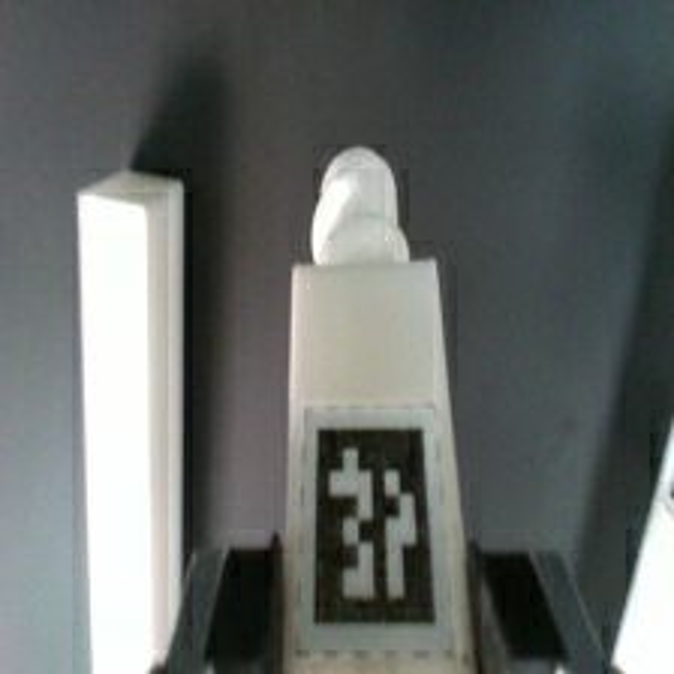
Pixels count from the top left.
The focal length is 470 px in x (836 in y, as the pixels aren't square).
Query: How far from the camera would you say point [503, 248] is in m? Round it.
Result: The image puts point [503, 248] at a depth of 0.17 m.
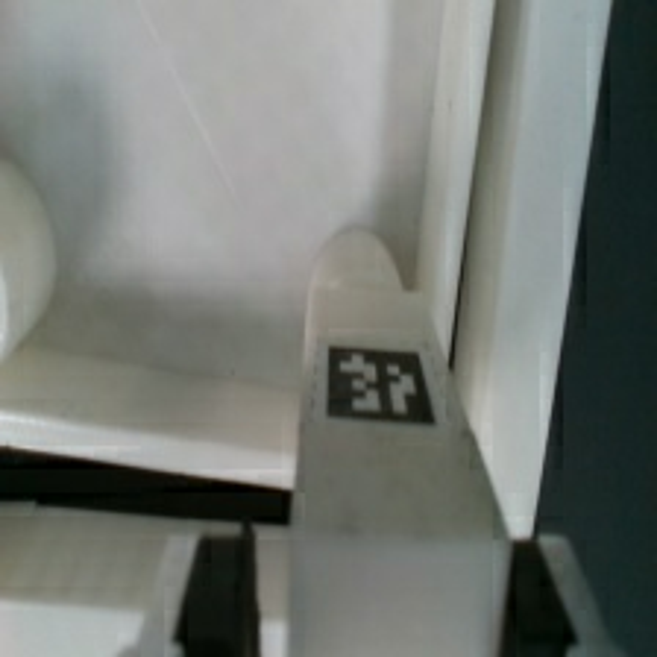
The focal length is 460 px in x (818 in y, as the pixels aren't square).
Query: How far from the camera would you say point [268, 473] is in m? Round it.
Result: The image puts point [268, 473] at a depth of 0.14 m.
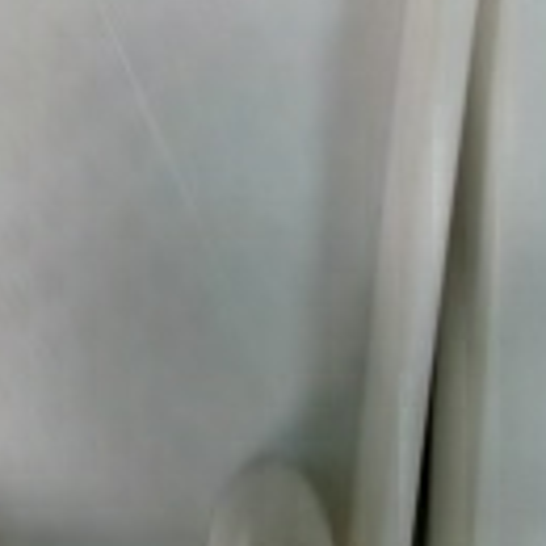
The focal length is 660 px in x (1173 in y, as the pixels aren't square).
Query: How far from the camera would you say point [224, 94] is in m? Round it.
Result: The image puts point [224, 94] at a depth of 0.15 m.
